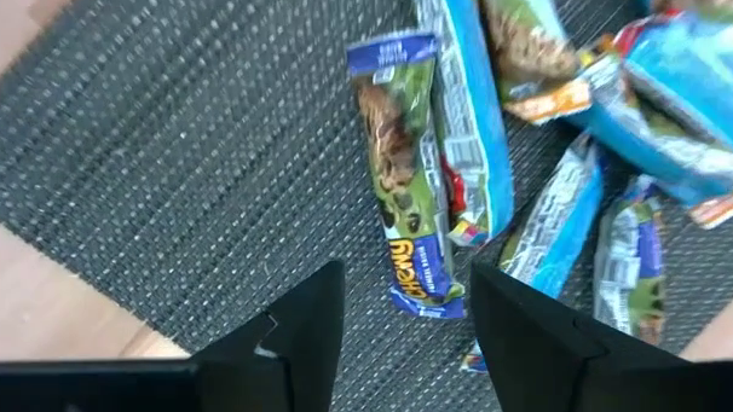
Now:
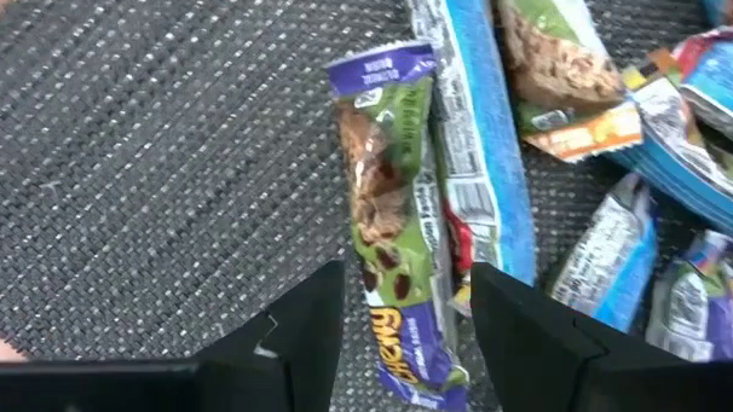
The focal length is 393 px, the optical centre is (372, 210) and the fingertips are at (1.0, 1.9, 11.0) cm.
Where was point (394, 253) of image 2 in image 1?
[407, 197]
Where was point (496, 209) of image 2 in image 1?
[485, 160]
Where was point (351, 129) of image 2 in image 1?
[370, 101]
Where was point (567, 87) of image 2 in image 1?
[536, 65]
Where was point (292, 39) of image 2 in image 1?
[316, 26]
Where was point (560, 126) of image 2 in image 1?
[531, 95]
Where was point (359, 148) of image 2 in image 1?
[378, 115]
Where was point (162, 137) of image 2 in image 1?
[211, 109]
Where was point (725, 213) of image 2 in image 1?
[650, 161]
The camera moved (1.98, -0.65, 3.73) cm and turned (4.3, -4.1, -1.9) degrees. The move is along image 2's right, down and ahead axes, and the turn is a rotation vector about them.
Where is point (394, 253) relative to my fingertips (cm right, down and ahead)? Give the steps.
Match in image 1: (407, 197)
Lens distortion: small
Without the rotation = (407, 197) rotated by (-4.3, 4.1, 1.9) degrees = (436, 228)
Parallax in x = 436 - 394 = 42 px
Pixels from centre = 436 - 372 = 64 px
Depth = (focal length · move right - pixels from centre · move ahead) / parallax = (393 · 1.98 - 64 · 3.73) / 42 = (778.14 - 238.72) / 42 = 539.42 / 42 = 12.8 cm
Right of the camera = (x - centre x) · depth / focal length = (394 - 372) · 12.8 / 393 = 0.7 cm
Down from the camera = (y - centre y) · depth / focal length = (253 - 210) · 12.8 / 393 = 1.4 cm
From the fingertips = (right, down, depth) - fingertips = (0.7, 1.4, 12.8) - (1.0, 1.9, 11.0) = (-0.3, -0.5, 1.8) cm
Between the fingers? no
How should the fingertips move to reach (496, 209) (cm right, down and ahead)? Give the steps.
Match in image 1: (485, 160)
Lens distortion: small
Without the rotation = (485, 160) rotated by (-4.3, 4.1, 1.9) degrees = (516, 193)
Parallax in x = 516 - 496 = 20 px
Pixels from centre = 516 - 372 = 144 px
Depth = (focal length · move right - pixels from centre · move ahead) / parallax = (393 · 1.98 - 144 · 3.73) / 20 = (778.14 - 537.12) / 20 = 241.02 / 20 = 12.1 cm
Right of the camera = (x - centre x) · depth / focal length = (496 - 372) · 12.1 / 393 = 3.8 cm
Down from the camera = (y - centre y) · depth / focal length = (209 - 210) · 12.1 / 393 = 0.0 cm
From the fingertips = (right, down, depth) - fingertips = (3.8, 0.0, 12.1) - (1.0, 1.9, 11.0) = (2.8, -1.9, 1.1) cm
Between the fingers? no
